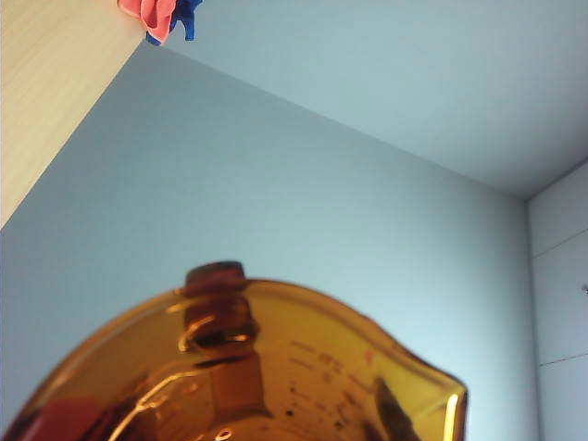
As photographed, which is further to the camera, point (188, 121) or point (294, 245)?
point (188, 121)

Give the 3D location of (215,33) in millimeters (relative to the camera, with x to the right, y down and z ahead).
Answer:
(-402, -953, 2166)

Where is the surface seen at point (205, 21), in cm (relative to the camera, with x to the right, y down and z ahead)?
(-44.5, -99.4, 212.4)

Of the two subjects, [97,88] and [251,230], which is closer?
[97,88]

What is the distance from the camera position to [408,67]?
203.0 centimetres

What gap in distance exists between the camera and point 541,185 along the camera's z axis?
2.416 metres

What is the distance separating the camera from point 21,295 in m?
1.479

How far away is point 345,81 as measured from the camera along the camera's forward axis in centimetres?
218.6

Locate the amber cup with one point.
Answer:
(249,369)

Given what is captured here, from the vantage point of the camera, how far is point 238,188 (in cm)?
199.0

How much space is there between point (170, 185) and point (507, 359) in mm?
1754

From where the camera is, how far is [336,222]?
6.770ft

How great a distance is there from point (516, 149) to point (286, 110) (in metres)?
1.258

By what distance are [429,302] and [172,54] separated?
1.853 meters

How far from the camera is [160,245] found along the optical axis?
1725 millimetres

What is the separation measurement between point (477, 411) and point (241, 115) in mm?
1792

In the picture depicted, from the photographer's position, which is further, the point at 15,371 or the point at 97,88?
the point at 15,371

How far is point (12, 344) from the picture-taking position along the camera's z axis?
1394 mm
